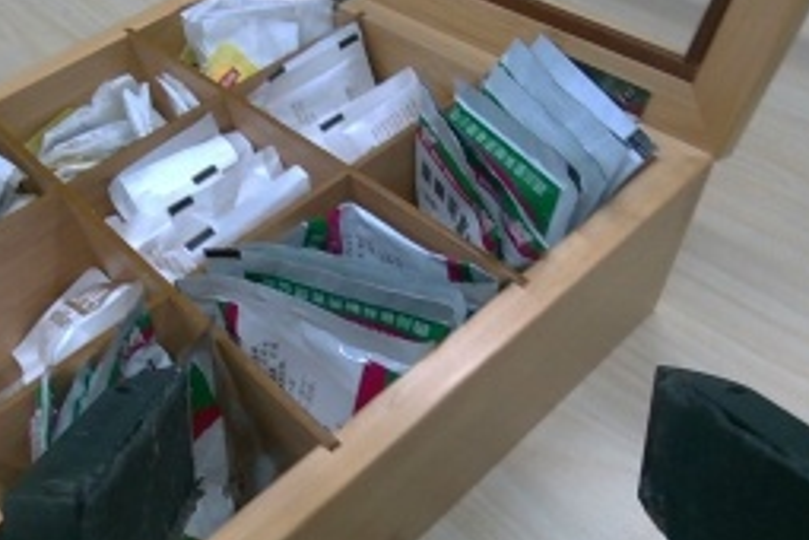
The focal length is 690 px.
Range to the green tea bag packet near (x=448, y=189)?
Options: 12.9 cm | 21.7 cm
21.7 cm
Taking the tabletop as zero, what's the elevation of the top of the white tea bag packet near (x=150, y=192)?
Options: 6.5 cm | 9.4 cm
6.5 cm
